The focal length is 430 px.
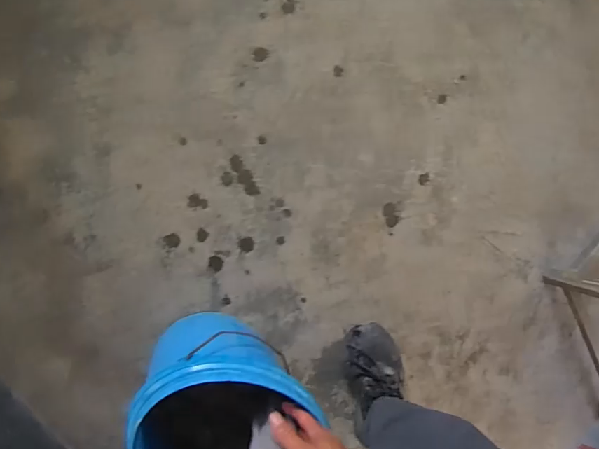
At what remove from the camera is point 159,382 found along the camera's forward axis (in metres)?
0.448

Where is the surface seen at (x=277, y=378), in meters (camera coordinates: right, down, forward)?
(-0.034, 0.173, 0.474)

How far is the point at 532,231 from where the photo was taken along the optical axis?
33.38 inches

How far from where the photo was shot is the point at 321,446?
40.4 cm

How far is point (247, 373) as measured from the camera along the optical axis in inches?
18.08

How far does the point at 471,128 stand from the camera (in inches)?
30.71

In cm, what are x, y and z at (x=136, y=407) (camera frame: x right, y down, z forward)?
(-20.5, 20.2, 44.4)

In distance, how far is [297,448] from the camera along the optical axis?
1.319 feet

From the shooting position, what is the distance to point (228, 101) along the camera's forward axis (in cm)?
66.3

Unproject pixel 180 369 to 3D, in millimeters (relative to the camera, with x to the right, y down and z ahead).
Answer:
(-144, 157, 455)

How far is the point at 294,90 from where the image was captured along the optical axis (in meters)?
0.688

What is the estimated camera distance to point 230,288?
69.8cm
